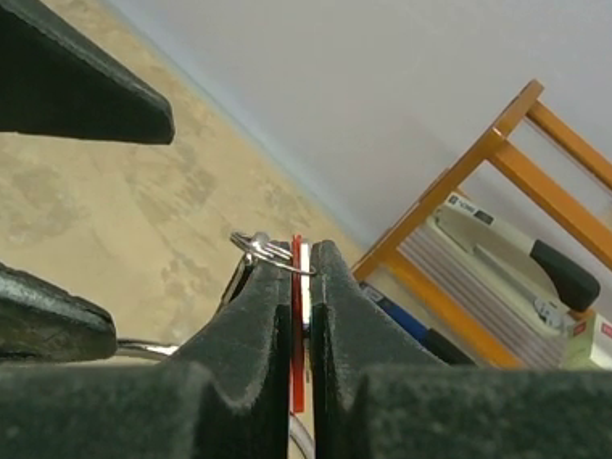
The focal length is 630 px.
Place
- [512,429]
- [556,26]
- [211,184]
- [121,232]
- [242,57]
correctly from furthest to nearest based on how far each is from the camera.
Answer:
[242,57] > [211,184] > [121,232] > [556,26] > [512,429]

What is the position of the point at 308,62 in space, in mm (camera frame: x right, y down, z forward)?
(3, -186, 692)

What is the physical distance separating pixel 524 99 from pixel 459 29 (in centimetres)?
18.4

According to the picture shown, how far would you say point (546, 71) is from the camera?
56.4 cm

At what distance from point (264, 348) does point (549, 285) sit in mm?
486

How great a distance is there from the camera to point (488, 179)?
2.098 feet

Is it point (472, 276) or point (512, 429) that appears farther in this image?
point (472, 276)

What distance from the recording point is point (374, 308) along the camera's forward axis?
10.2cm

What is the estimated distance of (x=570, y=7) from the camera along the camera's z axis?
0.528m

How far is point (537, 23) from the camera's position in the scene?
1.802 ft

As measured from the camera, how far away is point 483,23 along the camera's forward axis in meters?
0.573

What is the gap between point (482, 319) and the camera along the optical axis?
1.714 ft

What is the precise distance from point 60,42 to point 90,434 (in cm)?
12.9

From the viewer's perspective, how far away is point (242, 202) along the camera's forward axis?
68.5cm

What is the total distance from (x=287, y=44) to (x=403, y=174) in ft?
0.637

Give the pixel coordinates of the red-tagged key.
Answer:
(297, 347)

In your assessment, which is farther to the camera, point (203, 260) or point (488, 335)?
point (203, 260)

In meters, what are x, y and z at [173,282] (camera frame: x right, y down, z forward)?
(-0.122, 0.048, 0.587)
